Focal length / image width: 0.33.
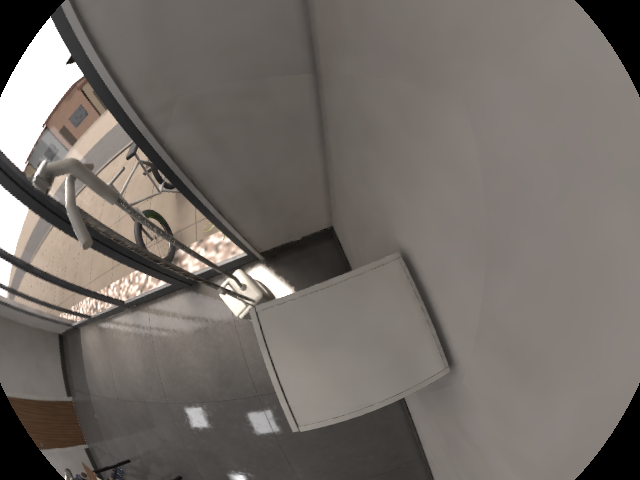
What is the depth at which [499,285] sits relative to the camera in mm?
210

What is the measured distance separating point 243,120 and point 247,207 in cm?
51.6

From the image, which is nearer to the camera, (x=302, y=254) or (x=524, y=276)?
(x=524, y=276)

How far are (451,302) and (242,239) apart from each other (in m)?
1.212

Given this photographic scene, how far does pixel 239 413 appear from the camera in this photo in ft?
3.827

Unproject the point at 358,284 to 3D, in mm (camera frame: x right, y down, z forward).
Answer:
(91, 105, 486)

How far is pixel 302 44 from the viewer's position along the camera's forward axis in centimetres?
45.3

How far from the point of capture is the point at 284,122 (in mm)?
712

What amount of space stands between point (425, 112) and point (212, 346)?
6.134 feet

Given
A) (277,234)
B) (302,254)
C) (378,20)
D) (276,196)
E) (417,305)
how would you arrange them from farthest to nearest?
(302,254)
(277,234)
(276,196)
(417,305)
(378,20)

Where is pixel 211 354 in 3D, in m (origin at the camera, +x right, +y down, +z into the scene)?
(-0.877, 0.926, 1.378)

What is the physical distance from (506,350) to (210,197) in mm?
1131

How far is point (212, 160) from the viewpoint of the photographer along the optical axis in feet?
2.401

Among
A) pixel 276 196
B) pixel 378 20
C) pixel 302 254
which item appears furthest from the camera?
pixel 302 254

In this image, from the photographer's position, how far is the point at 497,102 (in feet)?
0.407

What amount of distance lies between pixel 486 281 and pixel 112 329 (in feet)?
10.382

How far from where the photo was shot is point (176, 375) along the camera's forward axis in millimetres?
1297

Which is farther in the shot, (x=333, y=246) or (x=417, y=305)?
(x=333, y=246)

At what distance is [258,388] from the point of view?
1256 mm

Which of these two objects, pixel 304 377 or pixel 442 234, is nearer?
pixel 442 234

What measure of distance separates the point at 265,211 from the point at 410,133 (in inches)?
38.55

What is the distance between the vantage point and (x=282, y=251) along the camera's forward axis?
5.477 feet

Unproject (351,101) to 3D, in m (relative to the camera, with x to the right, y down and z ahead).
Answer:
(0.079, -0.347, 0.446)
